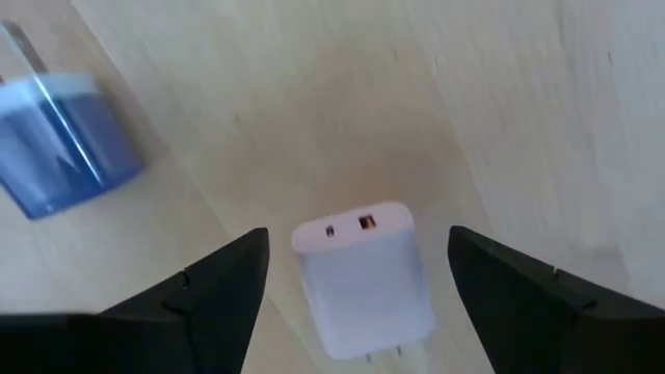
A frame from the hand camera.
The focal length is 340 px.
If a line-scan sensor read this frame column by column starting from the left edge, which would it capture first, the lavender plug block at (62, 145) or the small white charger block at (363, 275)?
the lavender plug block

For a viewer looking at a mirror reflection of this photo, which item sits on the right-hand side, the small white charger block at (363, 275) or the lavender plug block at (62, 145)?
the lavender plug block

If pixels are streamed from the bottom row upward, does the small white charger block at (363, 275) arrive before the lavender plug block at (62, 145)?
yes

